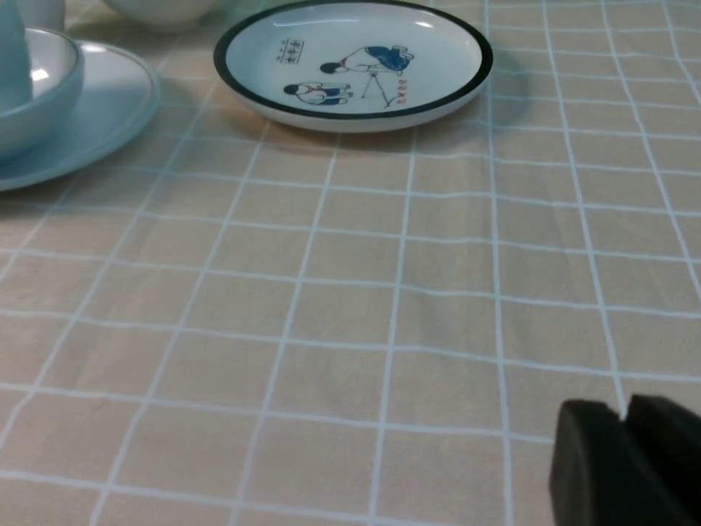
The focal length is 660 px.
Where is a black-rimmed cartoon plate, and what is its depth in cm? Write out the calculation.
Position in the image: (345, 66)
Edges: (215, 66), (491, 66)
Span in the image = 491 - 215 = 276 px
True span ≈ 18.5 cm
Distance from the camera = focal length * true span / span in the image = 660 * 18.5 / 276 = 44.2 cm
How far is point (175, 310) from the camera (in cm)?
31.1
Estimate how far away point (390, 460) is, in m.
0.26
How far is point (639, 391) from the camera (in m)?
0.28
